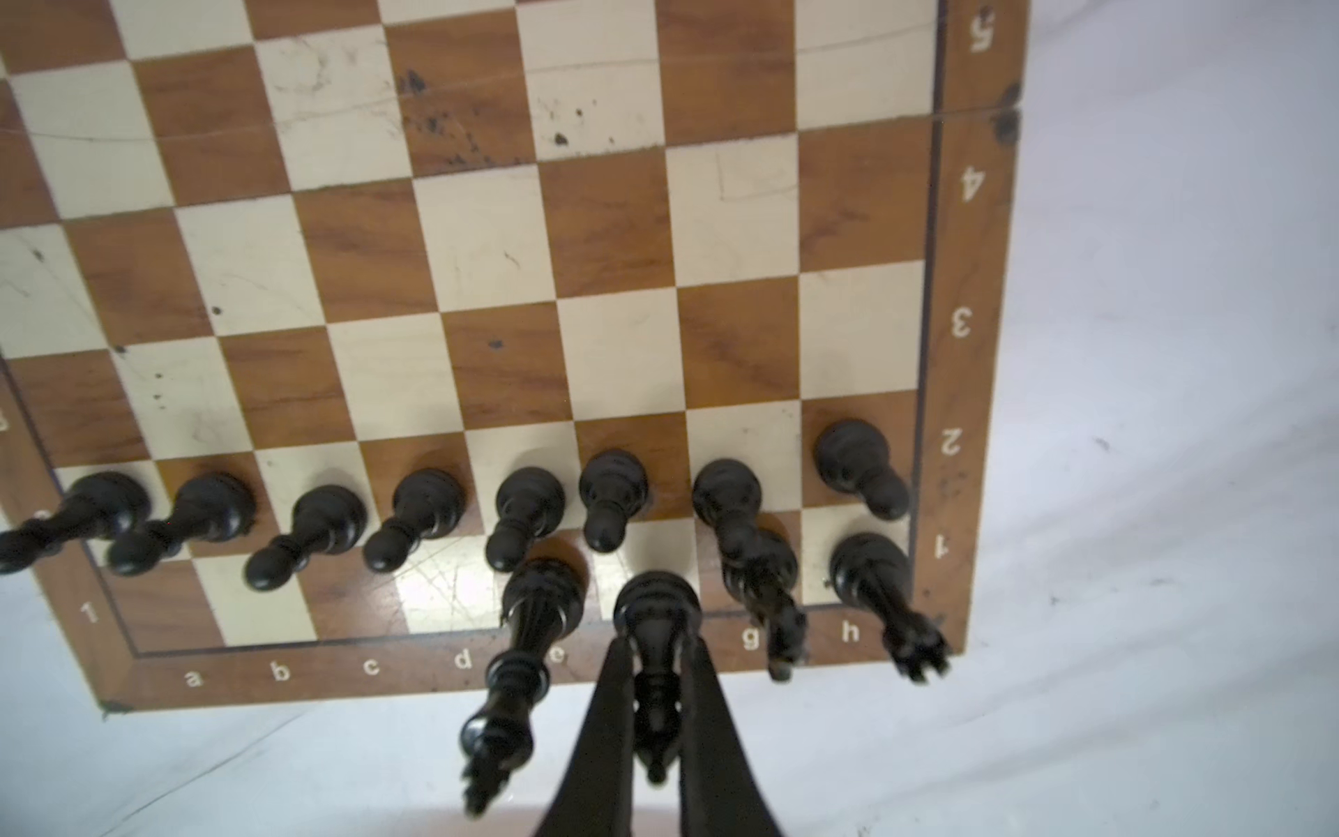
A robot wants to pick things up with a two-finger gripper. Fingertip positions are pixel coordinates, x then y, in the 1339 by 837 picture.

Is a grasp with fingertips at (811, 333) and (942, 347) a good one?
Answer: No

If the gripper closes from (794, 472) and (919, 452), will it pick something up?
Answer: Yes

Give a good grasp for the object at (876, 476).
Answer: [[793, 458], [916, 466]]

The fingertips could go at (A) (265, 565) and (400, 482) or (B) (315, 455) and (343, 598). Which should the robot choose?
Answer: B

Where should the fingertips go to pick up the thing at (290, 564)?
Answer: [[285, 408], [361, 633]]

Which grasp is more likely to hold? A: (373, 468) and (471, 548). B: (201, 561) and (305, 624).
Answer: A

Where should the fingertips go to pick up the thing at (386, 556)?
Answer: [[404, 605], [453, 404]]

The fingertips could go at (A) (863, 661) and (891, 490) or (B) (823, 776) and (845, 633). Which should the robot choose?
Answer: A

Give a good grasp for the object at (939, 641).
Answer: [[868, 662], [878, 489]]

